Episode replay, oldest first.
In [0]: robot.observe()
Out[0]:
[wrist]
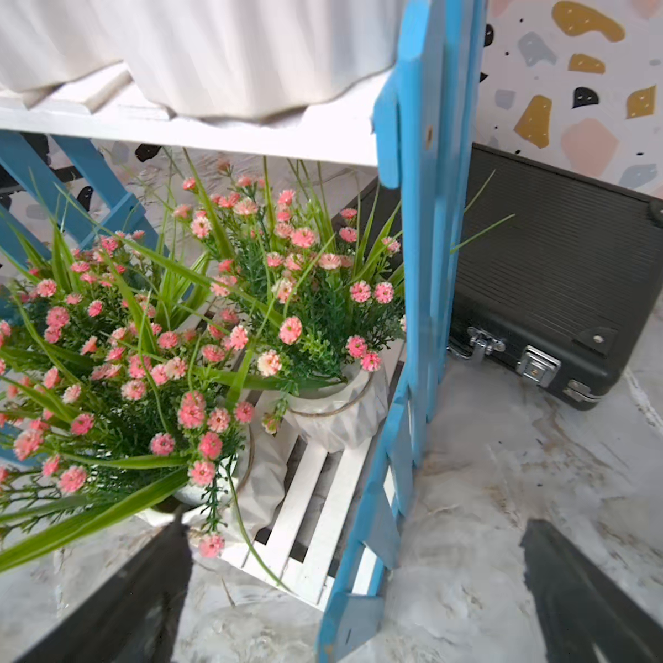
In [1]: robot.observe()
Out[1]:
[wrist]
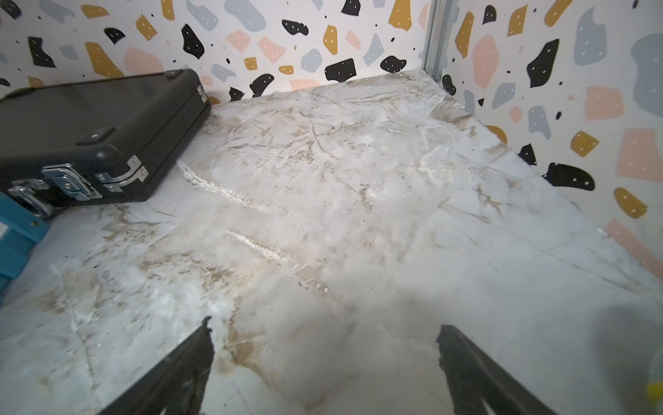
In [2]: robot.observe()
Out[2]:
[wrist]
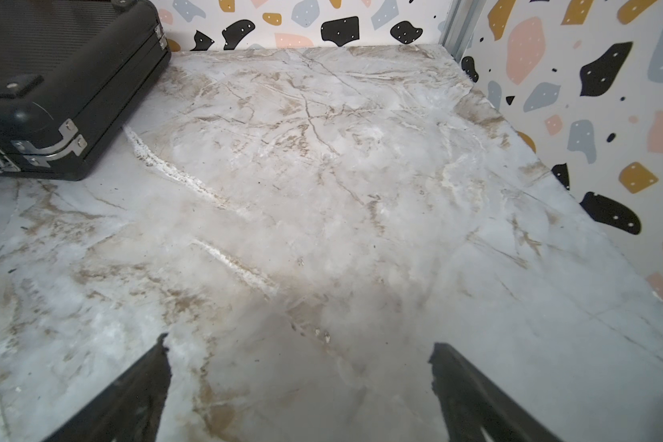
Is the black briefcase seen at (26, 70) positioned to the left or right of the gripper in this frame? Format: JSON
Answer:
{"estimate": "left"}
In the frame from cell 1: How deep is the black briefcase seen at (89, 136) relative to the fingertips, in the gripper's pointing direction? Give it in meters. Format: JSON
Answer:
{"estimate_m": 0.160}
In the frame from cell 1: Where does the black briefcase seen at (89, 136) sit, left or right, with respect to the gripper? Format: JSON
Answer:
{"estimate": "left"}
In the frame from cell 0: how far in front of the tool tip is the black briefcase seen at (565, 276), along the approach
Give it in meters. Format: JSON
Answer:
{"estimate_m": 0.245}
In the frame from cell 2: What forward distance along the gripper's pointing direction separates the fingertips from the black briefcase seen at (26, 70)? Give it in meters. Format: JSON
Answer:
{"estimate_m": 0.155}
